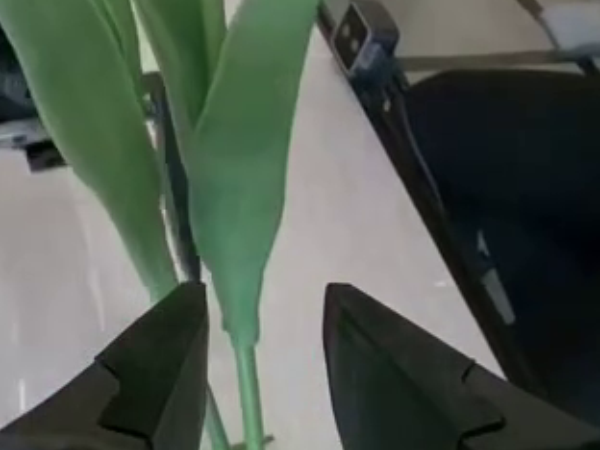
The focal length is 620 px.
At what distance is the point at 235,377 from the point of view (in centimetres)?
32.9

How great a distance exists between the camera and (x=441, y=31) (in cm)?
213.5

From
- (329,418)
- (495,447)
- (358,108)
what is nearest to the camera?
(495,447)

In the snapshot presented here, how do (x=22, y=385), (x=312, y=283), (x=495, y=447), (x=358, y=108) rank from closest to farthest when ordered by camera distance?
(x=495, y=447), (x=22, y=385), (x=312, y=283), (x=358, y=108)

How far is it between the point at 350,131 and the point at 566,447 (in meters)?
0.42

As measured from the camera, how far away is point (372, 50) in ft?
1.54

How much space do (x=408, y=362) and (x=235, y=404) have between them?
259mm

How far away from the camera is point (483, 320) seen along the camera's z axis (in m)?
0.39

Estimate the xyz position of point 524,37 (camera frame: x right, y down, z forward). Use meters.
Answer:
(0.757, -0.644, 2.227)

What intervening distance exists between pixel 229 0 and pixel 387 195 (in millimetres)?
230

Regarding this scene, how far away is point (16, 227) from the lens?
0.35m

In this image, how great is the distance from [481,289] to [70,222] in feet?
0.84

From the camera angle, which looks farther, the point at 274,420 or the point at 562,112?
the point at 562,112

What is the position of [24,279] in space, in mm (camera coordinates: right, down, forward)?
(-152, 31, 329)

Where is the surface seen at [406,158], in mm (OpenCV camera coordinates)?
(74, -47, 455)

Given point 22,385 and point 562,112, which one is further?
point 562,112

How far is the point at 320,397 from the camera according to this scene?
336 mm

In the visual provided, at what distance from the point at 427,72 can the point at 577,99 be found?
129.1 cm

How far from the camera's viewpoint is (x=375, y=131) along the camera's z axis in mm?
470

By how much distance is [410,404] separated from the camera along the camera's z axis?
0.239 feet

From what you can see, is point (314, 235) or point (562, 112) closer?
point (314, 235)

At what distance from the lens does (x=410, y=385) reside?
0.07 meters

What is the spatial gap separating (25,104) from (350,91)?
0.30 meters
